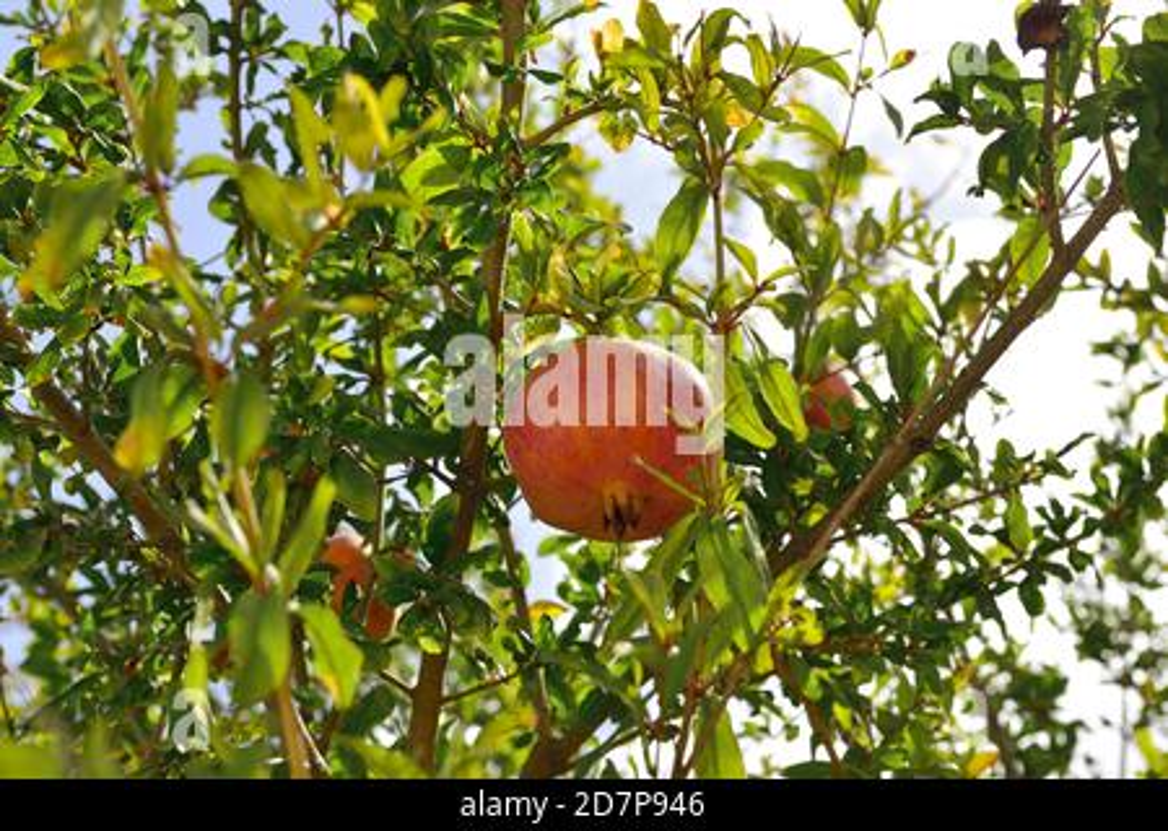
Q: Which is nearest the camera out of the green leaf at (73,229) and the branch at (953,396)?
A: It looks like the green leaf is nearer.
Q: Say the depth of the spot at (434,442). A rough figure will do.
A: Maybe 1.12 m.
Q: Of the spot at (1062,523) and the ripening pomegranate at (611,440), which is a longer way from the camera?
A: My answer is the spot at (1062,523).
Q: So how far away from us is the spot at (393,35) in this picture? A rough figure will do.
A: Looks like 1.10 m.
